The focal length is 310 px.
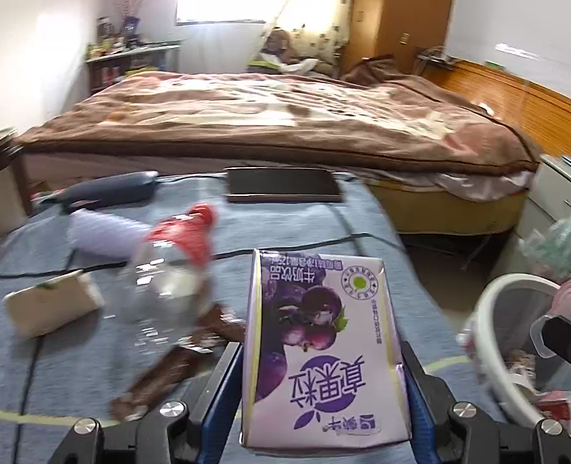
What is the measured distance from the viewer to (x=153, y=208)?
36.7 cm

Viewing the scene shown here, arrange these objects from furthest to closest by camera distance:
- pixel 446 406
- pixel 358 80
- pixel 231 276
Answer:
pixel 358 80
pixel 231 276
pixel 446 406

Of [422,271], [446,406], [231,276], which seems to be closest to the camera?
[446,406]

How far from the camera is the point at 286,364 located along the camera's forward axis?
87mm

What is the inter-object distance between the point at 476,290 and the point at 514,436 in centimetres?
115.5

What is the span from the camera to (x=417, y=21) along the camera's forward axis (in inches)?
67.64

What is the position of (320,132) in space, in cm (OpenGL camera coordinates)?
(9.5, 28.5, -85.8)

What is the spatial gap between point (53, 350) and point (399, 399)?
0.26m

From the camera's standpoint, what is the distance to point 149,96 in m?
1.14

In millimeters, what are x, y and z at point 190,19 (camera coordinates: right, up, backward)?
(-864, 1873, -2191)

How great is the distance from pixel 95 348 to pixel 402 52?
2350mm

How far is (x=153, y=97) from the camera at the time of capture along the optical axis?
3.751 feet

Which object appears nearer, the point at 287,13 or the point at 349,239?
the point at 349,239

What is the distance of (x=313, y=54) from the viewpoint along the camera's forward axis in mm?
2448

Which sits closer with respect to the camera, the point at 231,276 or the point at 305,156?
the point at 231,276

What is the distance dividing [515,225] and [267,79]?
148.8 cm

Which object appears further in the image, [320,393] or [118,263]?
[118,263]

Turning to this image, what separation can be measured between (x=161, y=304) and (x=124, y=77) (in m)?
2.59

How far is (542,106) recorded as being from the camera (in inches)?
39.37

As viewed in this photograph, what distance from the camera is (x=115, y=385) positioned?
18.2 centimetres

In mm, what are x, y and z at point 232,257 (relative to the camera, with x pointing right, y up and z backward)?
(-51, -24, -302)

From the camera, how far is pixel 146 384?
7.10 inches

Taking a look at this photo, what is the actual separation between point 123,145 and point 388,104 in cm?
132.5
